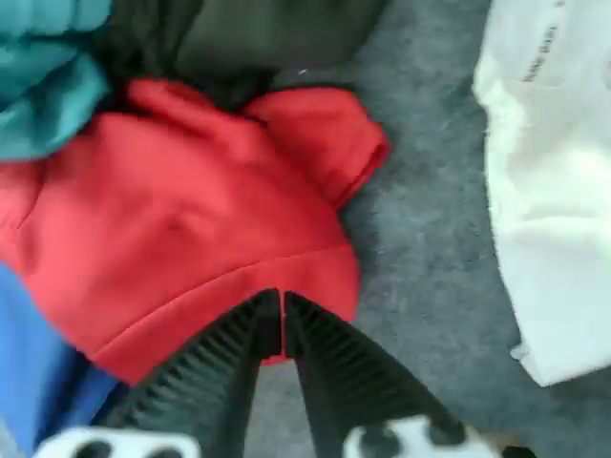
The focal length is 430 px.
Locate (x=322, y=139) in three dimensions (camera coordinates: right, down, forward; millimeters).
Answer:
(10, -47, 225)

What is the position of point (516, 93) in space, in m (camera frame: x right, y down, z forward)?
(0.111, -0.071, 0.225)

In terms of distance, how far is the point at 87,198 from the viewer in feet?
0.577

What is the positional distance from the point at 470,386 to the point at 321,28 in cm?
21.0

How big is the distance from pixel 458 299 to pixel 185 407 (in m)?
0.195

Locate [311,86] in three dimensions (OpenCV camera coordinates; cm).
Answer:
(0.4, -8.0, 24.0)

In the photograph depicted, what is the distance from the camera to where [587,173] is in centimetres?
22.3

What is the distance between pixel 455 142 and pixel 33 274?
0.206 metres

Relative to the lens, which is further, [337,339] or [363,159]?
[363,159]

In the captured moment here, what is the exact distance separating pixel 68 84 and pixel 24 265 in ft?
0.273

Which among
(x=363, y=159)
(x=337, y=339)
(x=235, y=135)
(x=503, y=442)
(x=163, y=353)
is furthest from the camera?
(x=503, y=442)

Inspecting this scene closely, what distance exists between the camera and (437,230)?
0.241 meters

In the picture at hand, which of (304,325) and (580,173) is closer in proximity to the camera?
(304,325)

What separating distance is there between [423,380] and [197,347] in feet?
0.613

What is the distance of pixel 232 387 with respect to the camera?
0.296ft

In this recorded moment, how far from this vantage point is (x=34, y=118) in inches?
6.96

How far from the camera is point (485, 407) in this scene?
0.816 ft

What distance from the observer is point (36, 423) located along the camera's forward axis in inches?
6.15

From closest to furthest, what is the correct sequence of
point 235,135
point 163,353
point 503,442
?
point 163,353, point 235,135, point 503,442

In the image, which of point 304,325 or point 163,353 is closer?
point 304,325

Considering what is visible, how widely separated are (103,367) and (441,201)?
18.2 centimetres

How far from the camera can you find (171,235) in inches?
6.77

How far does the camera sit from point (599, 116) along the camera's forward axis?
217 mm
